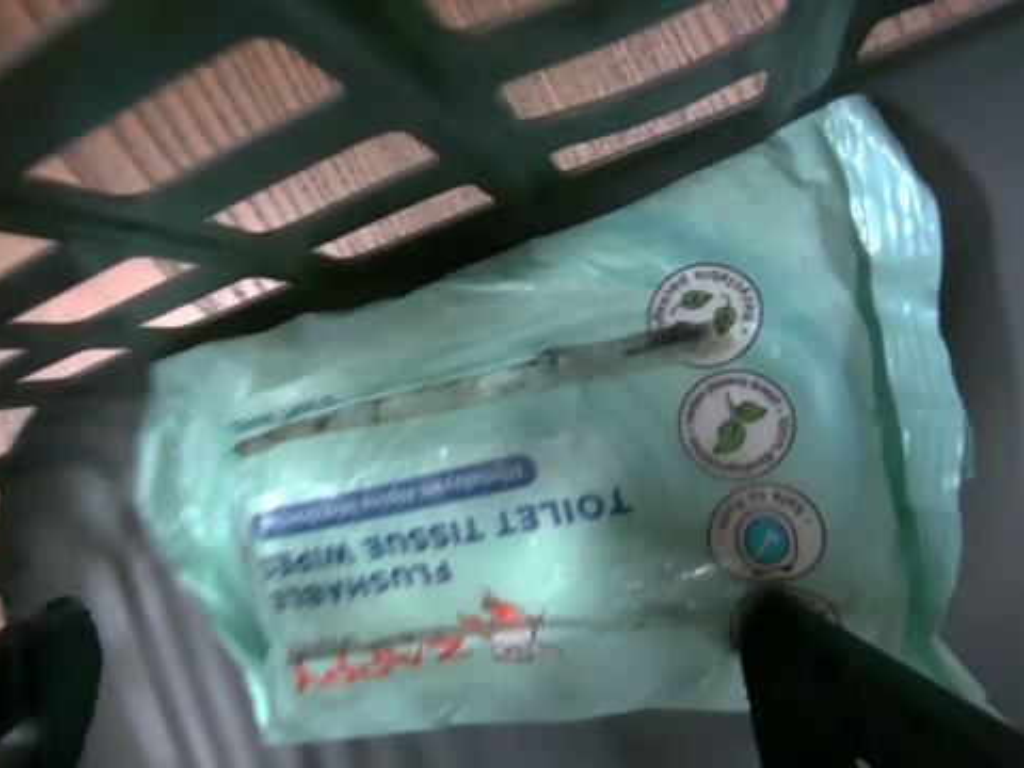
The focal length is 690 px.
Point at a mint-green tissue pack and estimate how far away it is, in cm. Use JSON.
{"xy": [487, 476], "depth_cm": 10.4}
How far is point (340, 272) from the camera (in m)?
0.111
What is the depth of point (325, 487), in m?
0.113
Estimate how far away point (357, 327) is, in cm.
11.2
